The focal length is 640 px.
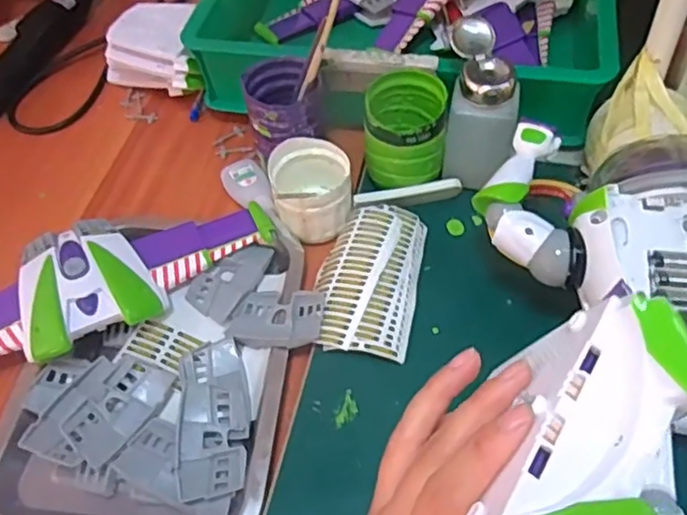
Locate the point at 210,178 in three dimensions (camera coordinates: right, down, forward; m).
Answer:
(-0.122, -0.072, 0.586)

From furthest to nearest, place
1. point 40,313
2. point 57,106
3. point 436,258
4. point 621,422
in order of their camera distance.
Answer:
point 57,106, point 436,258, point 40,313, point 621,422

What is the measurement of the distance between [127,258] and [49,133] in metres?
0.228

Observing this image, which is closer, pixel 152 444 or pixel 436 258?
pixel 152 444

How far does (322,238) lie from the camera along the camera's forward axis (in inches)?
20.51

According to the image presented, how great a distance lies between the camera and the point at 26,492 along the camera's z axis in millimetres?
417

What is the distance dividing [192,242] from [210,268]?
25 millimetres

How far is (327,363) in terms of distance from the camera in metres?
0.445

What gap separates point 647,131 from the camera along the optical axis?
0.444 meters

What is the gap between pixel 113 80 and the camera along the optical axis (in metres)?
0.657

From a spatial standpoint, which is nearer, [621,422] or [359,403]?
[621,422]

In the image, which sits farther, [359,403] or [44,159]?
[44,159]

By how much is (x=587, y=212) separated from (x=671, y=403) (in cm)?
22.0

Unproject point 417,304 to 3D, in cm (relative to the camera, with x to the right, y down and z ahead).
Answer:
(5.5, 3.4, 47.3)

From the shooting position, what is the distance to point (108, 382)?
1.459 ft

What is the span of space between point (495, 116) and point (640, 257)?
0.516 ft

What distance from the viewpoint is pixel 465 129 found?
1.610 feet

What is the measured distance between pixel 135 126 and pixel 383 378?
1.196 ft

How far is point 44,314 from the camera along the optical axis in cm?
44.4

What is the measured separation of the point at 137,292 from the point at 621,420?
1.137 ft

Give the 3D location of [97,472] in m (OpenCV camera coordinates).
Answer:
(-0.158, 0.139, 0.415)

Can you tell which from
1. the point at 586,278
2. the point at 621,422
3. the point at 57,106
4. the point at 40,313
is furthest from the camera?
the point at 57,106

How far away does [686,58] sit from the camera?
0.468 metres
